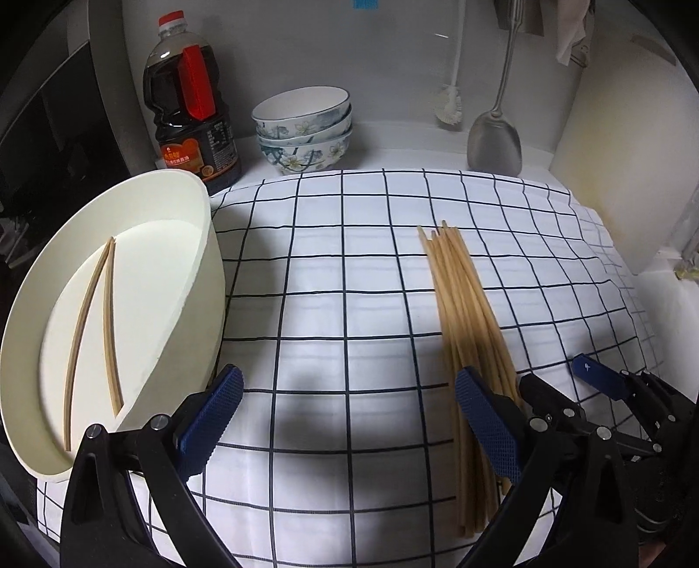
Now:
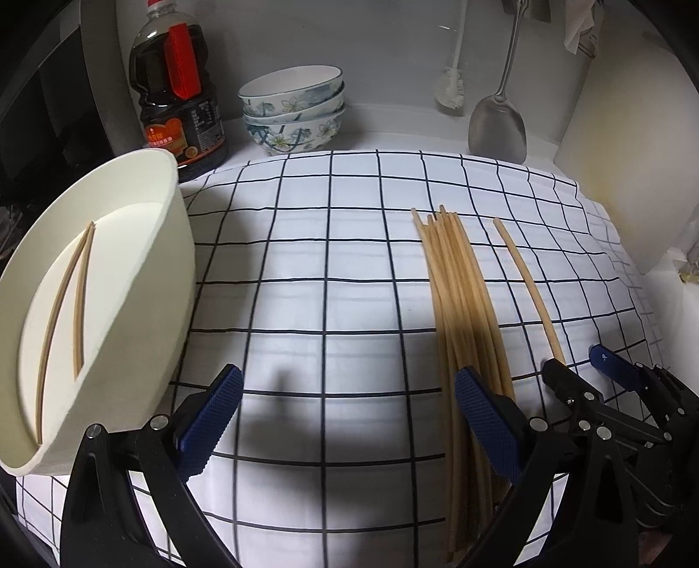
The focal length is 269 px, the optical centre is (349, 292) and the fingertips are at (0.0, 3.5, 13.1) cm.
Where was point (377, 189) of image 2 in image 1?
[385, 207]
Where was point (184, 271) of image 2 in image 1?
[219, 286]
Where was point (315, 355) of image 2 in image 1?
[338, 358]
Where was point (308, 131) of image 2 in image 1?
[319, 152]
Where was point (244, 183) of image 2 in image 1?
[261, 202]
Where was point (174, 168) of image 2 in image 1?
[205, 192]
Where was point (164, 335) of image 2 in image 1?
[204, 344]
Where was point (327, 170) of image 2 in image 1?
[339, 189]
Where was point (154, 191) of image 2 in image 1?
[177, 209]
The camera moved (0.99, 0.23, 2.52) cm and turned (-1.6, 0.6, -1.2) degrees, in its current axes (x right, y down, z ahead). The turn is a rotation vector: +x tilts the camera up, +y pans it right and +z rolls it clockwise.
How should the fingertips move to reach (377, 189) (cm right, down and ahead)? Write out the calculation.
In image 1: (385, 207)
Lens distortion: too large to triangulate
Estimated depth ~ 23.8 cm
Right of the camera ~ 2.6 cm
Down from the camera ~ -9.6 cm
Offset = (right, down, depth) - fingertips = (2.6, -9.6, 23.8) - (0.0, 3.5, 13.1) = (2.6, -13.1, 10.7) cm
Between the fingers? no
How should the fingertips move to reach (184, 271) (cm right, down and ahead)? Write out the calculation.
In image 1: (219, 286)
Lens distortion: too large to triangulate
Estimated depth ~ 13.9 cm
Right of the camera ~ -9.9 cm
Down from the camera ~ -1.3 cm
Offset = (right, down, depth) - fingertips = (-9.9, -1.3, 13.9) - (0.0, 3.5, 13.1) = (-9.9, -4.8, 0.8) cm
Between the fingers? no
